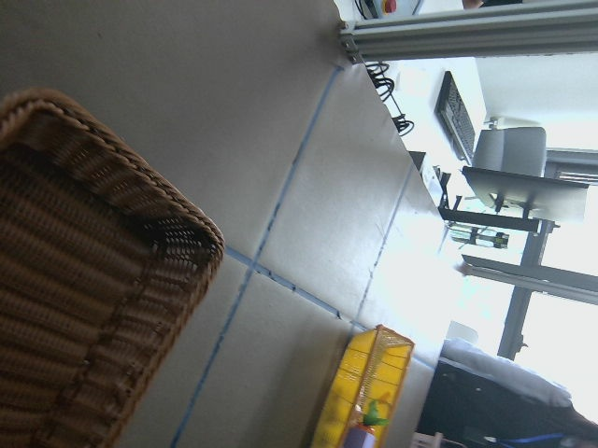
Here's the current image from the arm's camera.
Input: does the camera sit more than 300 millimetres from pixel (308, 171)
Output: Yep
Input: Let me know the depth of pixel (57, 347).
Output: ~388 millimetres
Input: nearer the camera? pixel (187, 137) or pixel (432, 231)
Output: Pixel (187, 137)
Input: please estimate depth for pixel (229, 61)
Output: ~510 millimetres
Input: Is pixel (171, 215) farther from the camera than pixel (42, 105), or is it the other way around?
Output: Pixel (171, 215)
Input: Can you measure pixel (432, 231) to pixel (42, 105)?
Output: ~1121 millimetres
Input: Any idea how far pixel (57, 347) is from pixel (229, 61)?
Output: ~353 millimetres
